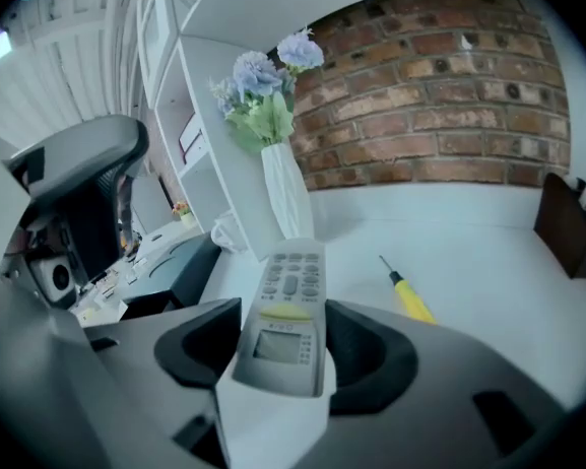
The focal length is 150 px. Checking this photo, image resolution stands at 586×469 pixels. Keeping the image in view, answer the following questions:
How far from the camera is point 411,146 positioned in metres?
0.281

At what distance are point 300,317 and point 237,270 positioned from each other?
0.269 meters

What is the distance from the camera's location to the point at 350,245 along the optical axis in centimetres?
29.8

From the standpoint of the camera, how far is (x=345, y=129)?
13.67 inches

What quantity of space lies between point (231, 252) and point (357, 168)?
42.3cm

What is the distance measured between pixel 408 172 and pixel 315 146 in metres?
0.268

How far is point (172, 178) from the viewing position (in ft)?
4.551

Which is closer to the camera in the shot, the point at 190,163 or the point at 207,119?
the point at 207,119

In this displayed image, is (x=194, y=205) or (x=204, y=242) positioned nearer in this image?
(x=204, y=242)

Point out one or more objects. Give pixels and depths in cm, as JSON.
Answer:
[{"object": "grey-white remote control", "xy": [290, 294], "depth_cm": 9.7}]

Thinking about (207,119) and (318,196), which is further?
(318,196)

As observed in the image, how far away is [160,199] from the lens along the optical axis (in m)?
1.738

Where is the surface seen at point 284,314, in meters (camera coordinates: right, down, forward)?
(-0.005, 0.049, 0.088)

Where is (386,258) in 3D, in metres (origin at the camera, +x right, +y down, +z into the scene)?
(0.158, 0.041, 0.238)

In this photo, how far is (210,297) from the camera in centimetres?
25.7

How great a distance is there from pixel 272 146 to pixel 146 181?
97.47 inches

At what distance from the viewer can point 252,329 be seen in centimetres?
8.1

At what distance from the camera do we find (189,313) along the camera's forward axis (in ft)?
0.196
